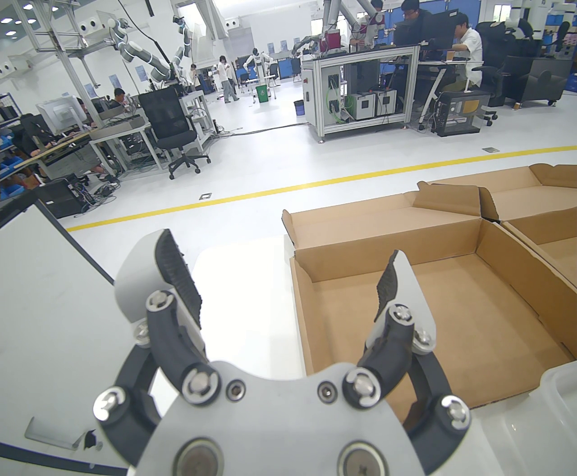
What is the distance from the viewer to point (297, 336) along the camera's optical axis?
1.031 feet

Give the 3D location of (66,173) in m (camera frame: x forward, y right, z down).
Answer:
(2.862, -3.039, -0.967)

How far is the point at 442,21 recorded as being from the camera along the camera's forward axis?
208.7 cm

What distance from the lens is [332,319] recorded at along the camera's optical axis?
1.028ft

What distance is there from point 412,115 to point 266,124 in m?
2.492

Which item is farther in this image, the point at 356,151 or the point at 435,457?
the point at 356,151

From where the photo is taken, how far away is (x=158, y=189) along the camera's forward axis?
2748 mm

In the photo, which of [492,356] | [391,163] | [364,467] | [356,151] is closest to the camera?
[364,467]

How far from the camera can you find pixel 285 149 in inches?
116.85

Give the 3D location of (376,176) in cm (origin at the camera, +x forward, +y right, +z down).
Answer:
(199.8, 89.9, -60.4)

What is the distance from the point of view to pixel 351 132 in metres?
3.018

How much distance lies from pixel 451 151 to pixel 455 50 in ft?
4.239

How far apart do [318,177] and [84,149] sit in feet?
12.044

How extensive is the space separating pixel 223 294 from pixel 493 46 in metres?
4.497

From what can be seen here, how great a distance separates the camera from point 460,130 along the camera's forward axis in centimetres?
245.5

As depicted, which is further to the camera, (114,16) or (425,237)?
(114,16)

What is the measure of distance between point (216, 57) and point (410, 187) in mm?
6250

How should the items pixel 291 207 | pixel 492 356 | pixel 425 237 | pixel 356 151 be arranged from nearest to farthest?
pixel 492 356, pixel 425 237, pixel 291 207, pixel 356 151

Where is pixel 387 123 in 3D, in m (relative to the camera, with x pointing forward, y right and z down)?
(3.050, 1.563, -1.708)

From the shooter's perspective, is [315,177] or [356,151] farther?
[356,151]

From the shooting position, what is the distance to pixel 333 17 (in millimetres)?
2476

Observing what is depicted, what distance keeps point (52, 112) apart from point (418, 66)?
505.9cm

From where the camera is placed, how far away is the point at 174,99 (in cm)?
272.2
